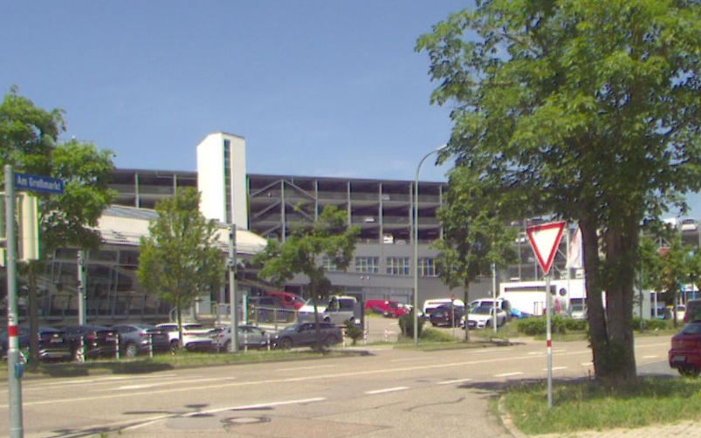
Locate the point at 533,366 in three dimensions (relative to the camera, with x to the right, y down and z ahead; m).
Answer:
(6.03, 4.66, 27.60)

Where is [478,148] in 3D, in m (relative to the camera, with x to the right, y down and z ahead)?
(2.76, -1.42, 18.55)

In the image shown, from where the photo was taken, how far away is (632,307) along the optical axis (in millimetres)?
15520

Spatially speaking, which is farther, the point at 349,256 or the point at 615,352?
the point at 349,256

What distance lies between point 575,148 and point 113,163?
14.7 meters

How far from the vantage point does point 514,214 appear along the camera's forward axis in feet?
53.2

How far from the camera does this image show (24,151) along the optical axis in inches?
976

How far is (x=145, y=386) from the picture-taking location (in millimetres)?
20666

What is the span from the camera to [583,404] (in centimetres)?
1304

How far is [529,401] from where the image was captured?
14.2 meters

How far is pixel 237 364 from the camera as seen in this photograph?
30130 mm

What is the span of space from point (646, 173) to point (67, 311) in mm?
44384

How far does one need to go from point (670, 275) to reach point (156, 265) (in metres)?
44.8

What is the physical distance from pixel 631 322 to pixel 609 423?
3.96m

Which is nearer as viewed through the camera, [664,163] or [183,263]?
[664,163]

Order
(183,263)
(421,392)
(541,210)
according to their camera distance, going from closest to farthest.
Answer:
(541,210) → (421,392) → (183,263)

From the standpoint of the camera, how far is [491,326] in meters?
58.7

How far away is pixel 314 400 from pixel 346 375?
22.6 ft

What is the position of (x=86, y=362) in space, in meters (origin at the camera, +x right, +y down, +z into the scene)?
(-9.21, 4.85, 29.85)

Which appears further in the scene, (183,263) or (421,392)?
(183,263)

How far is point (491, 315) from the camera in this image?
58.9m

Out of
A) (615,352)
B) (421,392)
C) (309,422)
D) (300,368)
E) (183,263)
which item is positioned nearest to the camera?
(309,422)

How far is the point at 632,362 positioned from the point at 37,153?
64.3ft
